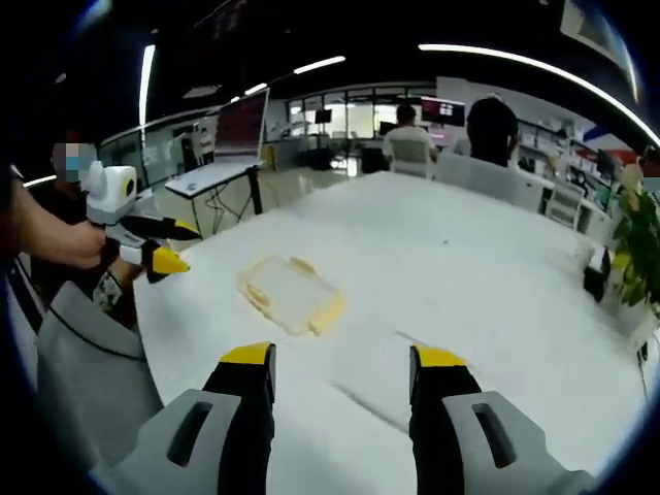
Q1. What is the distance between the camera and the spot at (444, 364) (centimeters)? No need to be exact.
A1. about 8 cm

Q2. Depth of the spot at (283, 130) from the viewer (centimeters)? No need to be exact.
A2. about 477 cm

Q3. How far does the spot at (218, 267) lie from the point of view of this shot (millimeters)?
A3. about 399 mm

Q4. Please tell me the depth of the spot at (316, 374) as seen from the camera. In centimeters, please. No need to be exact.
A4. about 22 cm

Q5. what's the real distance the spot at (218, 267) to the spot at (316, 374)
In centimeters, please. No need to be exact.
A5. about 31 cm

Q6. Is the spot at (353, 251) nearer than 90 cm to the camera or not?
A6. yes

